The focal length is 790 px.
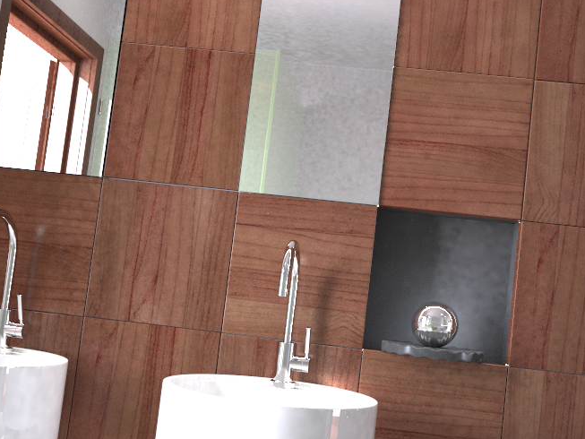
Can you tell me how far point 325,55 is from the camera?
5.93 feet

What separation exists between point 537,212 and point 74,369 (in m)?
1.08

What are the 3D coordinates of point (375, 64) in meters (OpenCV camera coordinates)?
(0.19, -0.35, 1.79)

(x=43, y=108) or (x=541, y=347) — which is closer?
(x=541, y=347)

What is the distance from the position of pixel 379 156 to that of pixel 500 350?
53cm

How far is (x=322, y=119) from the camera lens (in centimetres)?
179

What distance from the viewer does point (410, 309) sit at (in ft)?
6.04

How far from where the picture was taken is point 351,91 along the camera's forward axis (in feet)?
5.87

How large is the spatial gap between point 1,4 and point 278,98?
0.70 metres

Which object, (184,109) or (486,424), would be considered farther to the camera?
(184,109)

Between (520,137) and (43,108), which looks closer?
(520,137)

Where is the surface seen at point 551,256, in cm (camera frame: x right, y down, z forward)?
(56, 8, 170)

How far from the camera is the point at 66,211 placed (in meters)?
1.84

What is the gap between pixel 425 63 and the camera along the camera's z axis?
179 cm

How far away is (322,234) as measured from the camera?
1768mm

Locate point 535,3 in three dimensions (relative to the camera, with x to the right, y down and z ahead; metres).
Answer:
(0.55, -0.49, 1.77)

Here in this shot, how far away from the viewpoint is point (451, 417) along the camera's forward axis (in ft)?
5.55

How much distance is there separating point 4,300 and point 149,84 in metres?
0.58

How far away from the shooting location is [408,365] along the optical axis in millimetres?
1716

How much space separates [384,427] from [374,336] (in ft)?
0.74

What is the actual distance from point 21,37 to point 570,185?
4.27 feet
